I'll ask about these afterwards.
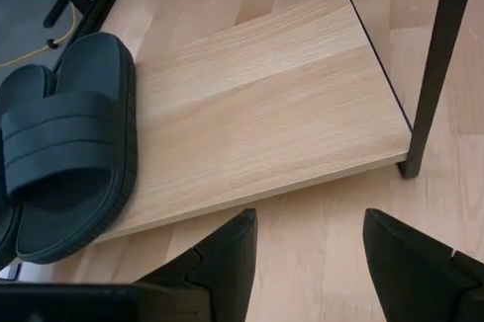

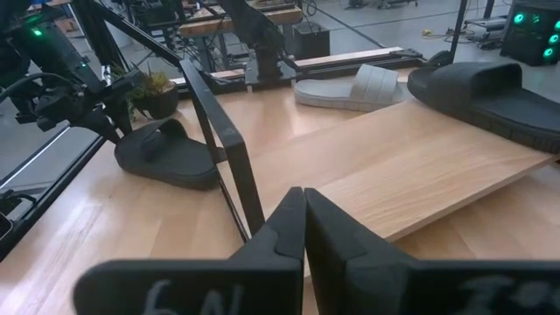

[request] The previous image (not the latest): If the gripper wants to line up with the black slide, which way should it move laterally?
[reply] left
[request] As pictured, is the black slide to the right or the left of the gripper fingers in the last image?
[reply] right
